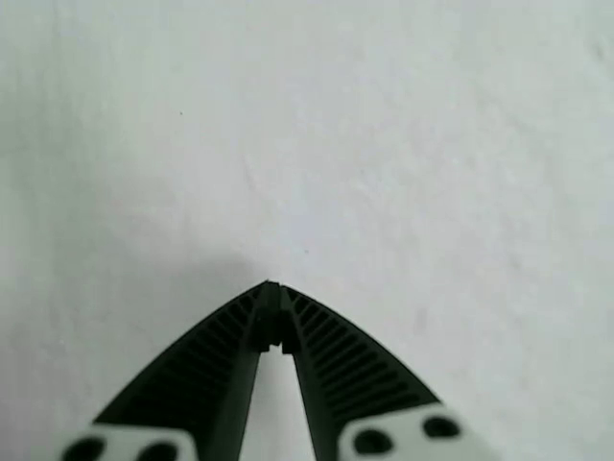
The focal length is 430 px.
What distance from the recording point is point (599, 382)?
0.135 m

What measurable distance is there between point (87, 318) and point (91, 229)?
1.23 inches

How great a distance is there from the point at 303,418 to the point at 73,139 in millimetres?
127

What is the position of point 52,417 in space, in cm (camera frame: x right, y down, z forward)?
(-8.9, 6.6, 15.2)

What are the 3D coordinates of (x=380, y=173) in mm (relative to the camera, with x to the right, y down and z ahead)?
(25, -19, 146)

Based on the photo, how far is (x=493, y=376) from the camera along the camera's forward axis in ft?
0.453

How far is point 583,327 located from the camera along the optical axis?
0.137 metres

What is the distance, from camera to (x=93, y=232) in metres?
0.154

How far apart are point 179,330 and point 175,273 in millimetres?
20

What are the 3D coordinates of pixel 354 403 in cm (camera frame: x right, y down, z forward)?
(0.9, 3.4, 8.4)

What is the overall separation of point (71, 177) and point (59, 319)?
1.99 inches

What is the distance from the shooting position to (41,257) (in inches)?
6.13

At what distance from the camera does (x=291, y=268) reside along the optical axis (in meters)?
0.147

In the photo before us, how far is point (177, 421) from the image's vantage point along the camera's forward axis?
0.263 feet

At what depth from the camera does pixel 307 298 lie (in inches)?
4.70

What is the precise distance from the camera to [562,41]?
143mm

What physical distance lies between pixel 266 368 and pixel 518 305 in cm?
8.4

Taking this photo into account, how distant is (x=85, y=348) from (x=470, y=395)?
130mm
